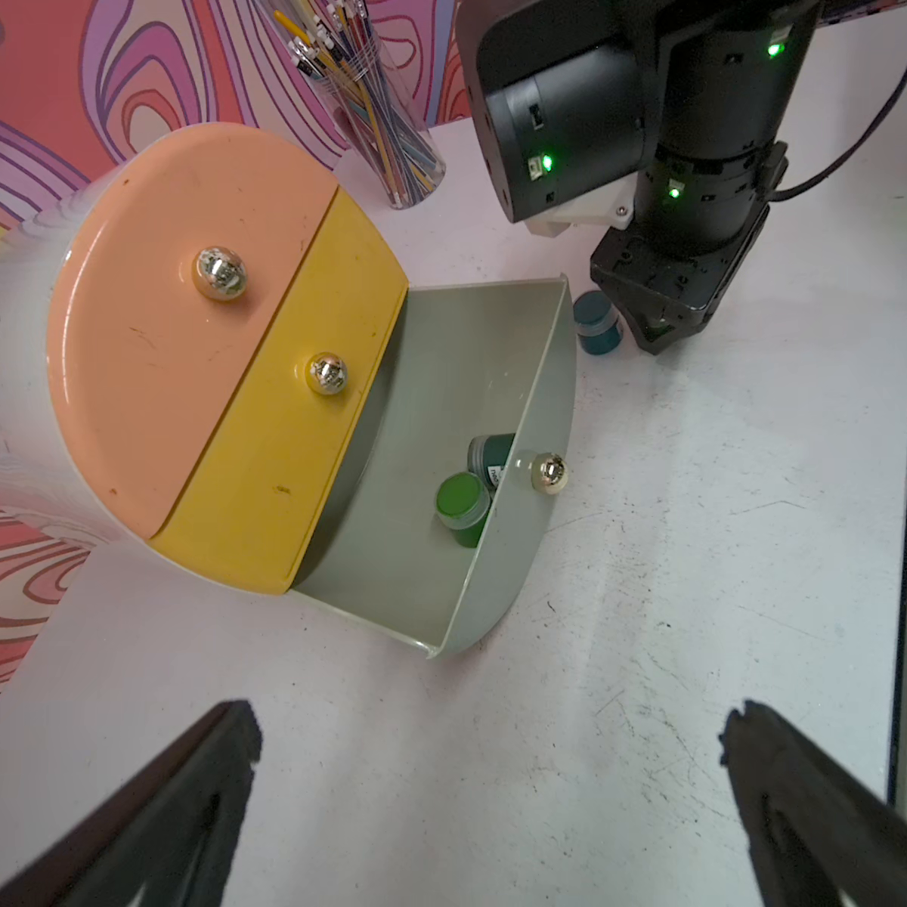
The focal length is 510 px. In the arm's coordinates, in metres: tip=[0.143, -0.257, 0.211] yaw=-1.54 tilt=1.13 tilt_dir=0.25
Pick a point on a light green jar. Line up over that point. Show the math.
Light green jar: pixel (462, 502)
Going straight down, the gripper lands at: (662, 786)
Gap right in the picture: about -0.083 m
Gap up in the picture: about 0.138 m
Picture right, in the arm's axes = (cos(yaw), sin(yaw)) = (cos(-1.54), sin(-1.54)) = (0.031, -1.000)
Picture up, in the arm's axes = (-sin(yaw), cos(yaw)) = (1.000, 0.031)
Move = gap right * picture right + gap up * picture up = -0.083 * (0.031, -1.000) + 0.138 * (1.000, 0.031) = (0.135, 0.087) m
Goal = tip + move = (0.143, -0.257) + (0.135, 0.087) = (0.278, -0.170) m
Length of the move = sqrt(0.135^2 + 0.087^2) = 0.161 m
Already lined up (within 0.02 m)? 0.161 >= 0.02, so no
